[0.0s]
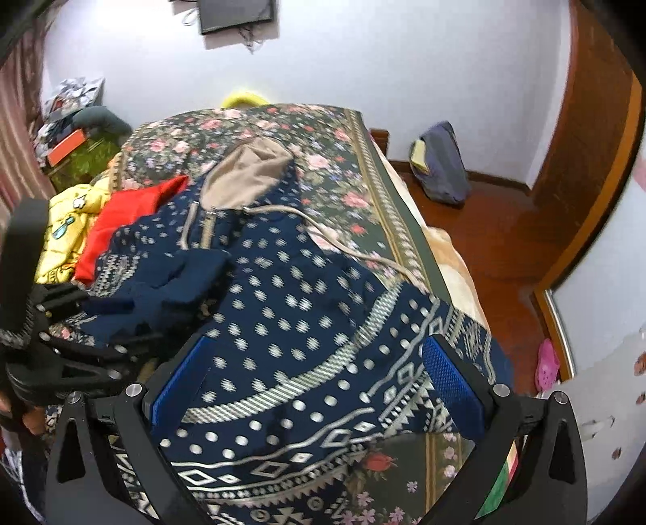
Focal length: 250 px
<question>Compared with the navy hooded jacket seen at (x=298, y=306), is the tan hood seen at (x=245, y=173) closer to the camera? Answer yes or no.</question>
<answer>No.</answer>
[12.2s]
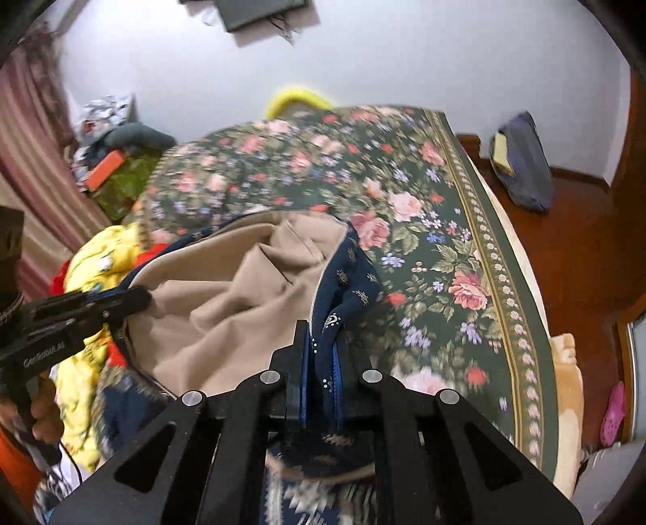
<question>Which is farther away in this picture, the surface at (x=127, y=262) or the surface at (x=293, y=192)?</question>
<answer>The surface at (x=127, y=262).</answer>
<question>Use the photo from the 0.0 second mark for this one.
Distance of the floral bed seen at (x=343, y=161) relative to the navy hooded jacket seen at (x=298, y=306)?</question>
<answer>39.6 cm.</answer>
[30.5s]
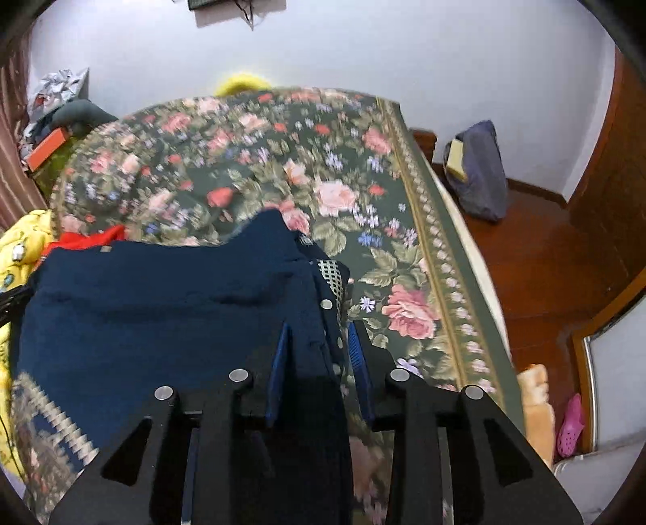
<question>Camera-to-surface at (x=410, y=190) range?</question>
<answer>31.5 cm.</answer>
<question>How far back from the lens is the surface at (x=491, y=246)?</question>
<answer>89.3 cm.</answer>
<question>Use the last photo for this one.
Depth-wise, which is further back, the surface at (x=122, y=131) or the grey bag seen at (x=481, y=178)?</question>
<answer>The grey bag seen at (x=481, y=178).</answer>
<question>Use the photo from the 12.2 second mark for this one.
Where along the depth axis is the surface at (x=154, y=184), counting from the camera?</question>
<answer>46.2 cm.</answer>
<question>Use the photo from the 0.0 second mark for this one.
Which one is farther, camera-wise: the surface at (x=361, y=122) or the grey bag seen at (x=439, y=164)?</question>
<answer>The grey bag seen at (x=439, y=164).</answer>
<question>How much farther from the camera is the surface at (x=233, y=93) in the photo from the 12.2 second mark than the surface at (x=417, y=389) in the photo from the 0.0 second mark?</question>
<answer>83.8 cm.</answer>
